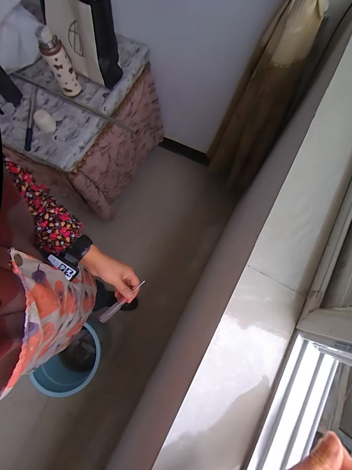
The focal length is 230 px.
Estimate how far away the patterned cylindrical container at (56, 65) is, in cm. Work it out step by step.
Edges: (41, 30), (78, 95)
Actual size ≈ 26.6 cm
Size in pixels = √((78 − 41)² + (95 − 30)²) = 75 px
Depth = focal length × actual size / size in pixels = 230 × 26.6 / 75 = 81.6 cm
